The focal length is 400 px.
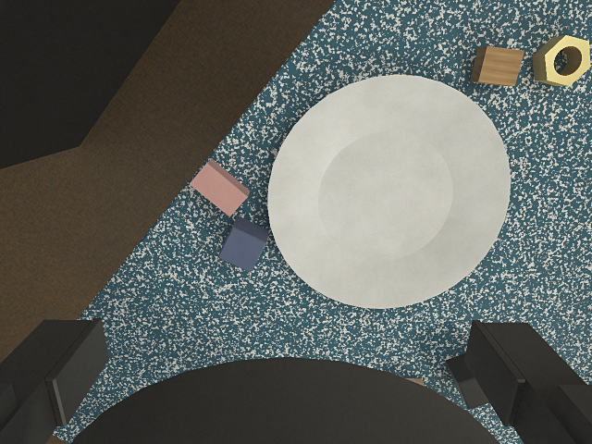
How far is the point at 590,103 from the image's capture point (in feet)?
1.268

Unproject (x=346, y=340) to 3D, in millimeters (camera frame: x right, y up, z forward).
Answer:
(61, -143, 476)

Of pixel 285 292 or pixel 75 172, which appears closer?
pixel 285 292

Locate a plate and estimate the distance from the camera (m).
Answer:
(388, 191), 0.411 m

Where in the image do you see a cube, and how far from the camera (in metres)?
[466, 383], 0.445 metres

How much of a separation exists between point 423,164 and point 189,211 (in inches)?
9.76

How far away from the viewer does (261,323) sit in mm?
467

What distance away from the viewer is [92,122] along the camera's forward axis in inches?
44.45

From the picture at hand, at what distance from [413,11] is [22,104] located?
0.737 meters

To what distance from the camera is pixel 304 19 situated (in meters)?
1.062

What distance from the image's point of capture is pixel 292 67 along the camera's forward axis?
0.375 meters

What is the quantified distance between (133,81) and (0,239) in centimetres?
68.1

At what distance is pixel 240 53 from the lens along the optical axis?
1.089 m

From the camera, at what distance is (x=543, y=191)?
41.6cm

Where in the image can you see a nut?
(573, 65)

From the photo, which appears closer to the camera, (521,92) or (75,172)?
(521,92)

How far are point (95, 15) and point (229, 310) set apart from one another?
647 millimetres

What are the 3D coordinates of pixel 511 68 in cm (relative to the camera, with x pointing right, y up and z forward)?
(19.6, 13.9, 35.8)

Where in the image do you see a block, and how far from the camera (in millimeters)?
[243, 244], 394 millimeters

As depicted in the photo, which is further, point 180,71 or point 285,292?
point 180,71

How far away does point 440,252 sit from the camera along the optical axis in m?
0.428
